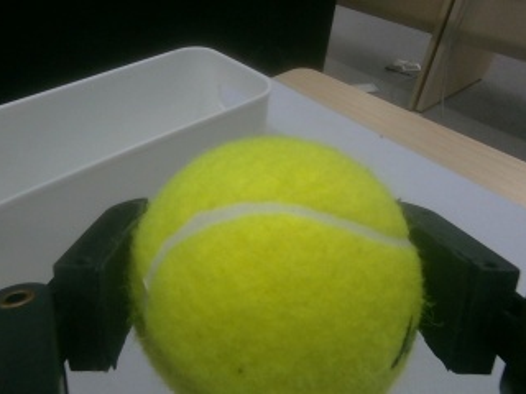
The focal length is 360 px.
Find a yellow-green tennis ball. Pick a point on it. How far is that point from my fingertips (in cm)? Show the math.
Where the fingertips would meet: at (261, 217), depth ~ 11.2 cm
Yellow-green tennis ball: at (275, 268), depth ~ 4.9 cm
Forward = object depth - fingertip depth = 4.9 - 11.2 = -6.3 cm
Right of the fingertips ~ -0.3 cm
Down from the fingertips ~ 0.3 cm
Distance = sqrt(forward**2 + right**2 + down**2) = sqrt((-6.3)**2 + (-0.3)**2 + 0.3**2) = 6.3 cm
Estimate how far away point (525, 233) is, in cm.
25.8
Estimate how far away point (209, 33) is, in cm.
117.6
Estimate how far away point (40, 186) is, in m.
0.164
